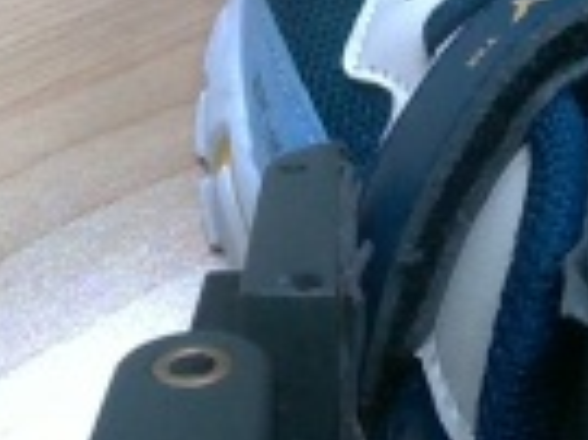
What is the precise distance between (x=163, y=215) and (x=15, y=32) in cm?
4.9

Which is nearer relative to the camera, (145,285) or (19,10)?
(145,285)

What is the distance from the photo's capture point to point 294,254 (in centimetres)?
8.9

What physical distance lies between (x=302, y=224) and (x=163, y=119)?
9.6 centimetres

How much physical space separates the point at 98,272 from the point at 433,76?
0.092 m

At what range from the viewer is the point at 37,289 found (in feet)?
0.556

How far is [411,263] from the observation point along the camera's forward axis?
0.300 feet

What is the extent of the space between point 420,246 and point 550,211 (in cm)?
1.3

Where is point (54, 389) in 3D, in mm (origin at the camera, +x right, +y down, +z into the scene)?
(-40, 29, 162)

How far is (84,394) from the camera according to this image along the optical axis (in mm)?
162

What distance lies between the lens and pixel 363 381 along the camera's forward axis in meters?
0.092

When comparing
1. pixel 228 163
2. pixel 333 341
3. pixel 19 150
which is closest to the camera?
pixel 333 341

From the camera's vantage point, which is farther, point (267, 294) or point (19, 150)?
point (19, 150)

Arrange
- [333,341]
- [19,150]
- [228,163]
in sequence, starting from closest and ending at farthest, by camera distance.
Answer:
[333,341] < [228,163] < [19,150]

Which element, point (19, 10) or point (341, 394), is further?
point (19, 10)

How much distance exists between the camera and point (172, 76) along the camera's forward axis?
0.623 feet

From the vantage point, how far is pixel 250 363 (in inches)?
3.05

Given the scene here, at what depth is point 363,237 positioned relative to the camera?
0.099m

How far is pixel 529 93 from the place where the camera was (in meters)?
0.088

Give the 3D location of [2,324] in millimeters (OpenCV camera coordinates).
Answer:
(-50, 18, 166)

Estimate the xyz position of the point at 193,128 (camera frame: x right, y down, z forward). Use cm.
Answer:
(-1.9, -1.8, 18.5)

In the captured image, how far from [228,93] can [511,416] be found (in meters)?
0.091
